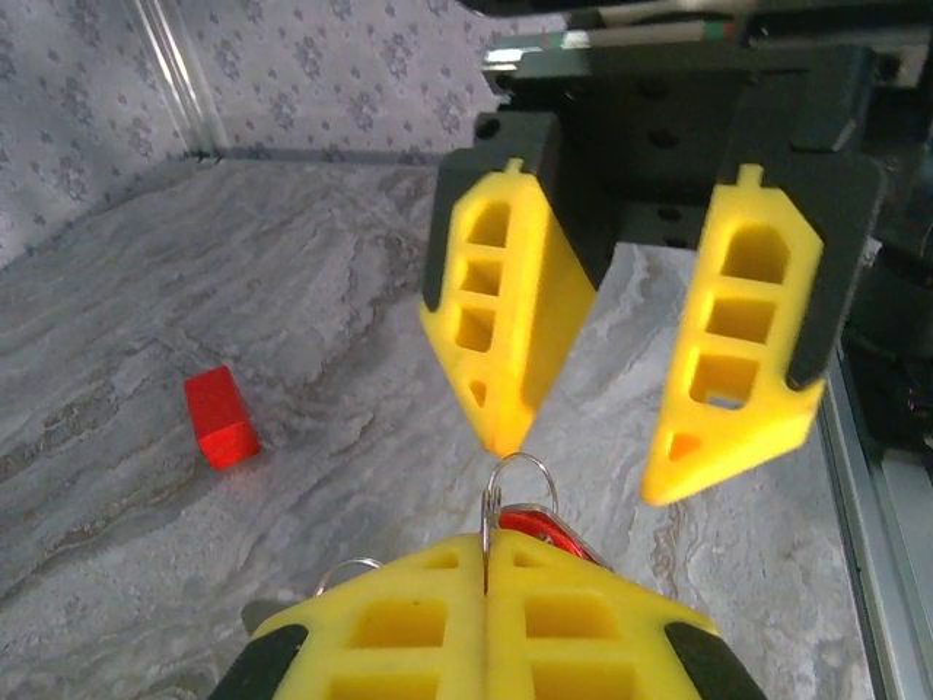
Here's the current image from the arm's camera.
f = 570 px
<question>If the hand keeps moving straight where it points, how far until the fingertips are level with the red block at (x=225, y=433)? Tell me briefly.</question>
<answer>Roughly 8.4 inches.</answer>
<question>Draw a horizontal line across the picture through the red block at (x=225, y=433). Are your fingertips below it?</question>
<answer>Yes.</answer>
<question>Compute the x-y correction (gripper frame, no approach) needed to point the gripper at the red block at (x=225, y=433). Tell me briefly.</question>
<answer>You'd move 6.0 inches left and 4.7 inches down.</answer>
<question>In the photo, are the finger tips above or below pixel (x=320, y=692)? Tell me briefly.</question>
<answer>The finger tips appear above pixel (x=320, y=692) in the photo.</answer>
